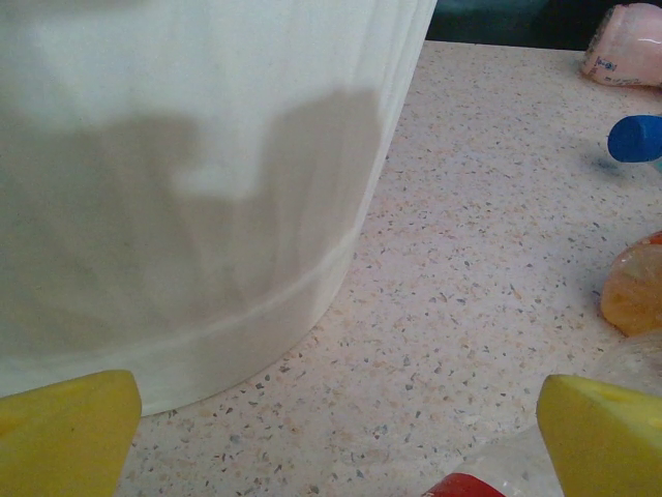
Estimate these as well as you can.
Getting the fingertips onto the blue cap requires moving 192 mm to the right, 19 mm up and 200 mm forward.
Getting the fingertips onto the pink bottle at (626,47) requires moving 251 mm to the right, 71 mm up and 328 mm forward.
Taken left-right from the claw, the orange bottle at (633,290) is located 136 mm to the right.
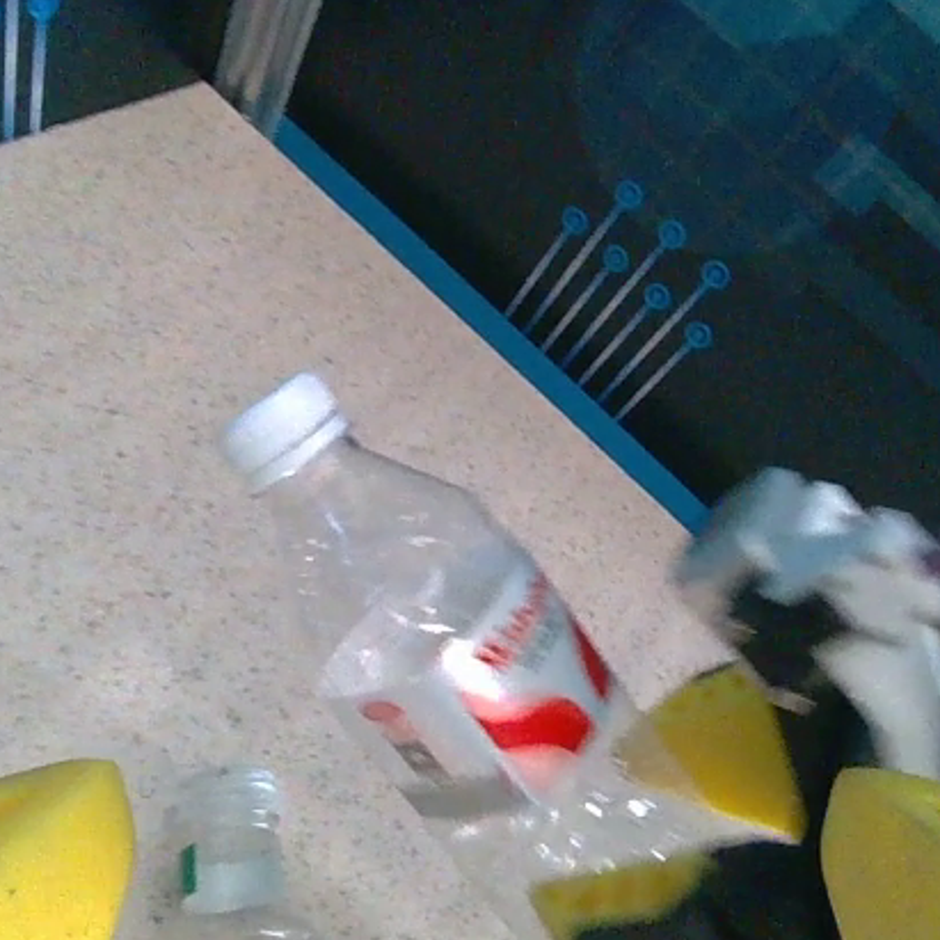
Taken left-right from the claw, the held bottle at (442,627) is located 8 mm to the left.
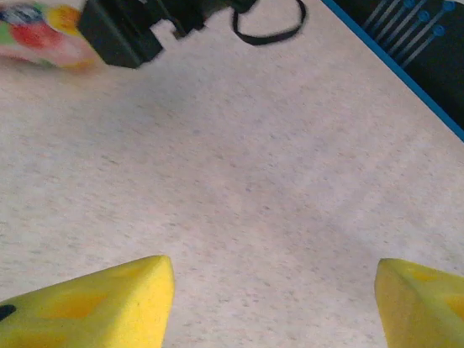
Taken left-right from the claw, the bottle at (37,34) is located 242 mm to the left.
